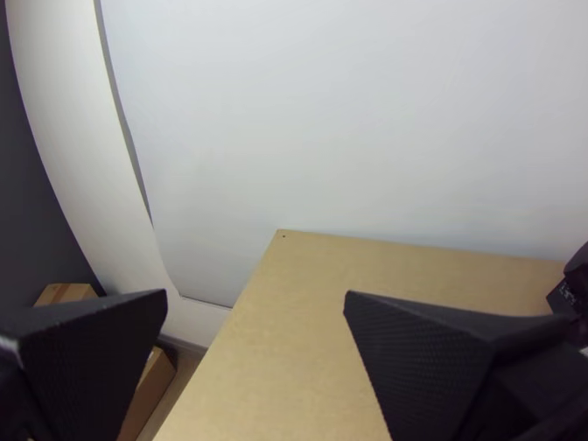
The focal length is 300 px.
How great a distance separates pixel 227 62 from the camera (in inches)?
21.64

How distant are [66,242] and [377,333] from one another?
4.596 feet

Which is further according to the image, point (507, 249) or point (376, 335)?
point (507, 249)

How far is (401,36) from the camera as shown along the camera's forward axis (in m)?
0.442

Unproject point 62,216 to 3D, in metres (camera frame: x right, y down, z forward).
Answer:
(-0.984, -0.017, 1.021)

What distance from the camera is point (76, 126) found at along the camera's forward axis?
75.2cm

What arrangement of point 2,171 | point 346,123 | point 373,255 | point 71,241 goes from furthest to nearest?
1. point 71,241
2. point 2,171
3. point 373,255
4. point 346,123

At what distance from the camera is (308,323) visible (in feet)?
1.628

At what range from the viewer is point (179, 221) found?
83.3 centimetres

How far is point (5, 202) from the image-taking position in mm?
731

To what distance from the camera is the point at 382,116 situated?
537 mm

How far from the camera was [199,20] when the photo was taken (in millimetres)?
506

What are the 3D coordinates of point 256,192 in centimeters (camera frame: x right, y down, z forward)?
(-8.7, -6.7, 70.7)

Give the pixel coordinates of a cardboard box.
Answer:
(148, 401)

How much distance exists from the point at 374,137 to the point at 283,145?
189mm

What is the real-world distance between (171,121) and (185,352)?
1.228 m

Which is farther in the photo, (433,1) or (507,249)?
(507,249)

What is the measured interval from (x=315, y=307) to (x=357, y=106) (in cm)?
38.0
